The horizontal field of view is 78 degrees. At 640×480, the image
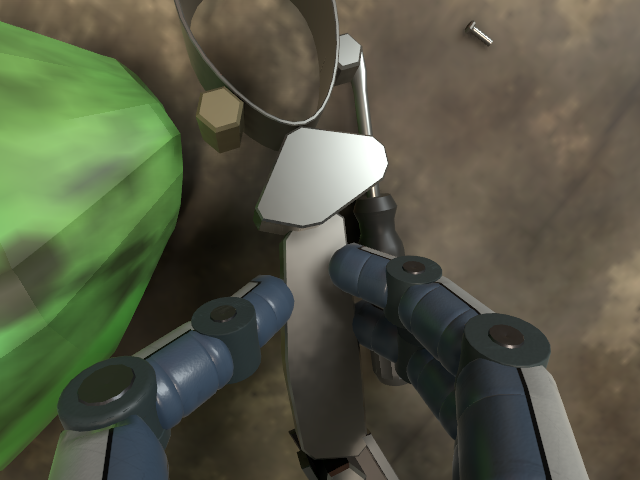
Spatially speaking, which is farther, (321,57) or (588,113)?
(588,113)

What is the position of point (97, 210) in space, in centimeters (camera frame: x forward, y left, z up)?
(10.1, 5.7, 0.8)

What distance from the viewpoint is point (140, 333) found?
0.18 m

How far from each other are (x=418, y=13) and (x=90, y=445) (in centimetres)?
16.8

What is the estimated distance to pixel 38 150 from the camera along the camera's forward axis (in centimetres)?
9.6

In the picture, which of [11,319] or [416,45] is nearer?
[11,319]

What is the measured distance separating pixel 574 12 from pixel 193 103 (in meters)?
0.15

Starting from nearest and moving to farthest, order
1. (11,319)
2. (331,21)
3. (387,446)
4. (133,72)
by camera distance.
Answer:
(11,319)
(331,21)
(133,72)
(387,446)

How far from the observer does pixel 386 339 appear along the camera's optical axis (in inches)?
4.23

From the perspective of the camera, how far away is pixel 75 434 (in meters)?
0.07

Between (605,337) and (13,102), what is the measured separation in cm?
23.9

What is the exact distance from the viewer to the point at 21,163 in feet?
0.31

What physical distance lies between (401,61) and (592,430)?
0.20 m

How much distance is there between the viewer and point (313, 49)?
15.6 cm

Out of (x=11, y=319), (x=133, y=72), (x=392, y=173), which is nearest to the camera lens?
(x=11, y=319)

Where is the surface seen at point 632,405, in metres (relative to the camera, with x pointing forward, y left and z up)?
(0.191, -0.151, -0.080)

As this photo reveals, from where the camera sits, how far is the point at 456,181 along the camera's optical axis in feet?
0.55

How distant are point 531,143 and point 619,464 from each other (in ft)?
0.55

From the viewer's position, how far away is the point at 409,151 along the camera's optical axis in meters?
0.17

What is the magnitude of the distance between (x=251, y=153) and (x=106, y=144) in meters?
0.07

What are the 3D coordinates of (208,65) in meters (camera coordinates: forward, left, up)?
(0.105, 0.030, 0.047)

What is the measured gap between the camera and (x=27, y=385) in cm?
11.1

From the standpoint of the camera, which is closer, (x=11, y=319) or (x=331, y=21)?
(x=11, y=319)
